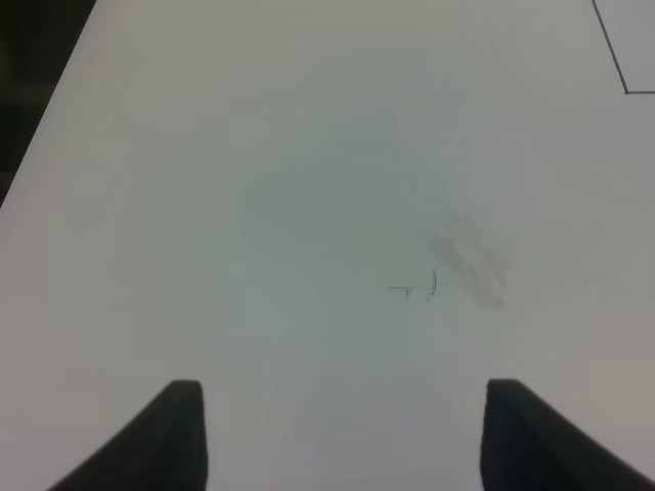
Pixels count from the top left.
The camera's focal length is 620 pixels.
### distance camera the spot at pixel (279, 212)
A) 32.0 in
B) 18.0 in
B

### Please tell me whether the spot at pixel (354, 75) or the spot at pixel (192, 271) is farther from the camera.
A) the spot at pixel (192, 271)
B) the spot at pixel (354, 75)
B

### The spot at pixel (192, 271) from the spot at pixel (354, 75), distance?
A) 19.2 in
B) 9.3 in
B

